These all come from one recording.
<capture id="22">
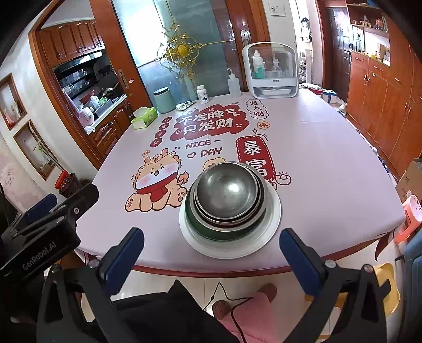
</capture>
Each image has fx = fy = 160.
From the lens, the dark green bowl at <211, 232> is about 11in away.
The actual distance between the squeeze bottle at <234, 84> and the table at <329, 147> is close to 23in.
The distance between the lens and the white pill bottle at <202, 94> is 30in.
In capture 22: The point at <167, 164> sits 21in from the camera.
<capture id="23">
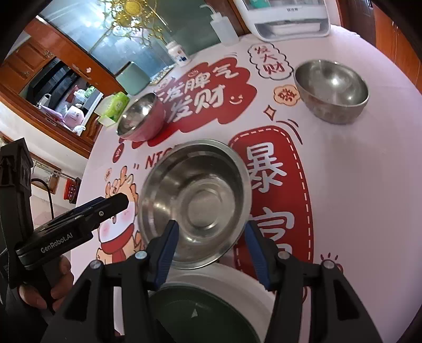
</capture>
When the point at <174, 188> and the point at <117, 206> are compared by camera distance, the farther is the point at <174, 188>.
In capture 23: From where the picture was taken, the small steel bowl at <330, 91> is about 6in away.
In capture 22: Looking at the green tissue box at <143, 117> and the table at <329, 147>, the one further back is the green tissue box.
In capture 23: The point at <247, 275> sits 6in from the camera.
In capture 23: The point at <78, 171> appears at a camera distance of 50in.
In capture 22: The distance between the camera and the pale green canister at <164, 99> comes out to 31in.
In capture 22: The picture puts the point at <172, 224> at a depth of 15in.
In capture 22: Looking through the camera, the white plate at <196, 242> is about 12in away.
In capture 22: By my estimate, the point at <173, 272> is 13in from the camera.
